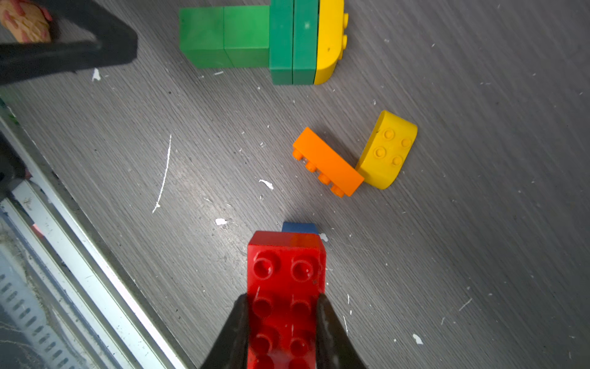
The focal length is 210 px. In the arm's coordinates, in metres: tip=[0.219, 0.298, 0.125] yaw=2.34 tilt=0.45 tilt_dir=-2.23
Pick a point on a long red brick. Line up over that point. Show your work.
Long red brick: at (286, 271)
Going straight down, the gripper lands at: (286, 304)
Error right in the image ≈ 0.000 m
Error up in the image ≈ 0.019 m
Image right, in the arm's axes = (cos(yaw), sin(yaw)) = (cos(2.34), sin(2.34)) = (-0.696, 0.718)
Image up, in the arm's axes = (-sin(yaw), cos(yaw)) = (-0.718, -0.696)
Move = error right × image right + error up × image up = 0.000 × (-0.696, 0.718) + 0.019 × (-0.718, -0.696) = (-0.014, -0.013) m
Target = tip + move = (0.219, 0.298) + (-0.014, -0.013) = (0.205, 0.285) m
Length of the move = √((-0.014)² + (-0.013)²) = 0.019 m
Lined up to begin with (within 0.02 m)? 0.019 < 0.02, so yes
